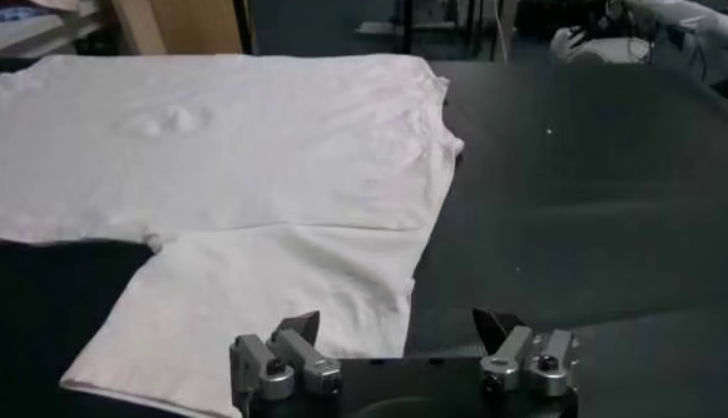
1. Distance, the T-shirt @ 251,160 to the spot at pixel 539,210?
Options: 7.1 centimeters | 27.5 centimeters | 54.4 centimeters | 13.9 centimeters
27.5 centimeters
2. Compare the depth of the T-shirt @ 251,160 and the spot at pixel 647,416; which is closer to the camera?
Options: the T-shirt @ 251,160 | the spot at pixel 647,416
the spot at pixel 647,416
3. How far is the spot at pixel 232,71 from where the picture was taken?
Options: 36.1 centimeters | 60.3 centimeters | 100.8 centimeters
60.3 centimeters
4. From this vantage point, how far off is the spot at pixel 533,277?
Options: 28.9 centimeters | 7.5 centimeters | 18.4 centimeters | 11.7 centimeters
28.9 centimeters
